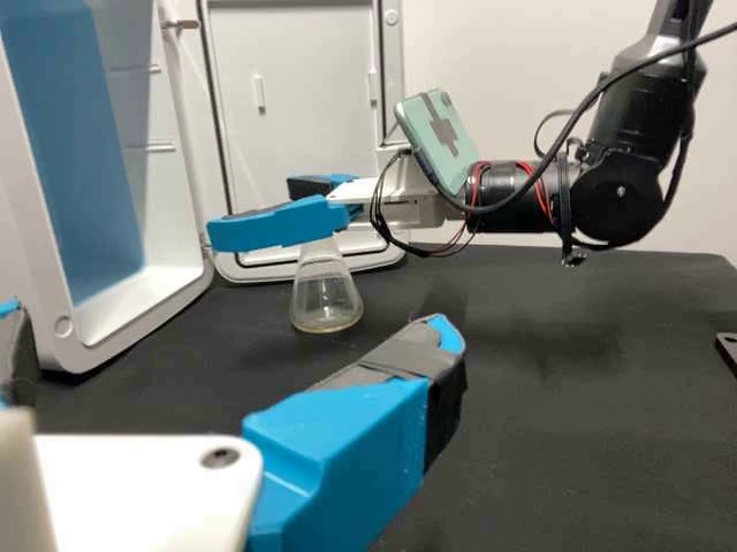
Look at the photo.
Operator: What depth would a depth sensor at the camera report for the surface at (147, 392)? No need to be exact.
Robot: 0.42 m
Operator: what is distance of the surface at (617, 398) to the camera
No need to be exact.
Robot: 0.39 m
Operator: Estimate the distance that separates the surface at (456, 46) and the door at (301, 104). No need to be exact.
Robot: 0.25 m
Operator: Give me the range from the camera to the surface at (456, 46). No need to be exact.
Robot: 0.67 m
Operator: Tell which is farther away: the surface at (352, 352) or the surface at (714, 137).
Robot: the surface at (714, 137)
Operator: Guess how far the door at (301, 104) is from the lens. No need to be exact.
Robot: 0.54 m
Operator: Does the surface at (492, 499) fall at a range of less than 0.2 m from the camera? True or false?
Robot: false
